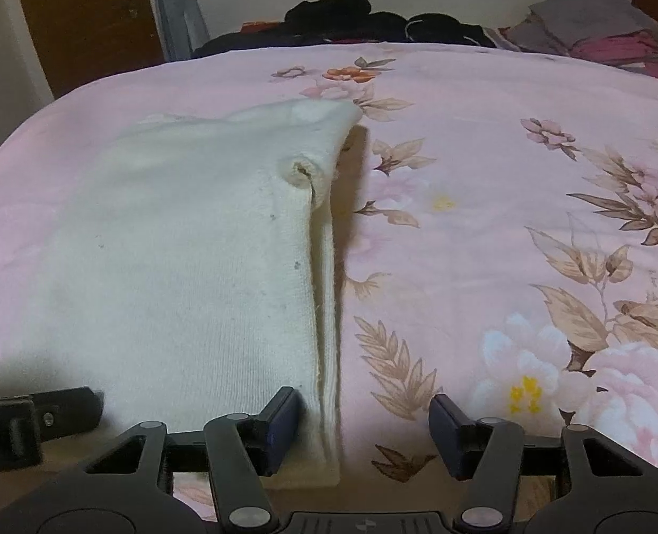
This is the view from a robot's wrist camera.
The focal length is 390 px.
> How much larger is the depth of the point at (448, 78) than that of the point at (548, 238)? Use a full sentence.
The depth gap between the point at (548, 238) and the farther point at (448, 78) is 6.6 inches.
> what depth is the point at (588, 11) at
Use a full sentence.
Relative to the camera, the point at (588, 11) sits at a depth of 43.0 inches.
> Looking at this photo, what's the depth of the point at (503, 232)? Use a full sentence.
Relative to the camera, the point at (503, 232) sits at a depth of 8.6 inches.
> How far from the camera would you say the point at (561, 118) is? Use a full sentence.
The range from the camera to the point at (561, 118) is 12.4 inches.
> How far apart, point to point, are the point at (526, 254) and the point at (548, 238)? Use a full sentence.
Between the point at (526, 254) and the point at (548, 238), the distance is 0.9 inches.
